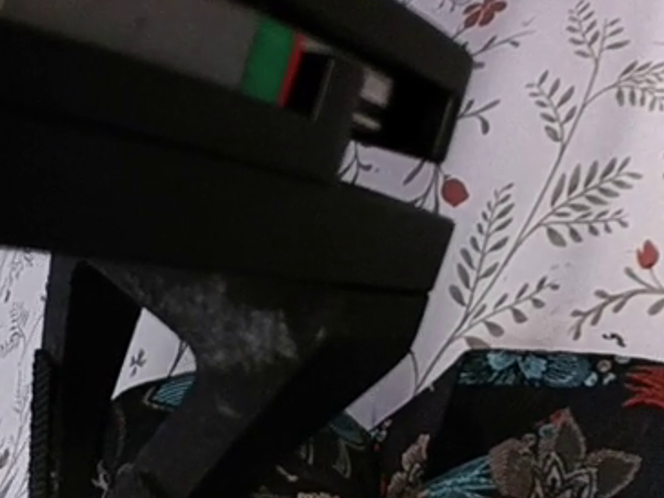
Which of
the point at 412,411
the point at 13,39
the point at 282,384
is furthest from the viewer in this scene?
the point at 412,411

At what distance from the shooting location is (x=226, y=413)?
67mm

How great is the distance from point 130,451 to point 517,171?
119 millimetres

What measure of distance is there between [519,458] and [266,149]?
0.087 metres

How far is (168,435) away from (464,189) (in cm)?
11.9

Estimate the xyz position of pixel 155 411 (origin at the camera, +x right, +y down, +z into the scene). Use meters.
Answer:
(-0.029, 0.027, 0.097)

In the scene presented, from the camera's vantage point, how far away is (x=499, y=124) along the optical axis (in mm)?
173

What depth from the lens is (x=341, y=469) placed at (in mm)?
100

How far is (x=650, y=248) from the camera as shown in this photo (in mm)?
125

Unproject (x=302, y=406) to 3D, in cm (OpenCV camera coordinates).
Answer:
(-0.3, 1.7, 6.7)

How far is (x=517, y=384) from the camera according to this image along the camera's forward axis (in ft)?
0.394

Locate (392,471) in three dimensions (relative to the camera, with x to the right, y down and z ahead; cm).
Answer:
(1.3, 4.6, 12.2)

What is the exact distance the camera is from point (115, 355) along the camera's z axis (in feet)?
0.324

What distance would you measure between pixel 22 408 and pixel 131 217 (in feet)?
0.911

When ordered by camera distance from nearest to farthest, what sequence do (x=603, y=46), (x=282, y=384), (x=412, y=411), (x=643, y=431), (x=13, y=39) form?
(x=13, y=39) → (x=282, y=384) → (x=643, y=431) → (x=412, y=411) → (x=603, y=46)

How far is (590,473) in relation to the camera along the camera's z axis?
10.0 cm

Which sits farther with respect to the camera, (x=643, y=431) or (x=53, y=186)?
(x=643, y=431)

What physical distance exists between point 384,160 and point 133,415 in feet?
0.409

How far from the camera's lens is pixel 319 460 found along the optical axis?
0.320 feet

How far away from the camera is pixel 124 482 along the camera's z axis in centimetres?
7.5

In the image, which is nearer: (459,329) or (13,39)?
(13,39)

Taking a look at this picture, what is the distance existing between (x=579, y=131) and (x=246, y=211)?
13.0 cm

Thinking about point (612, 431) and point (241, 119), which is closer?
point (241, 119)
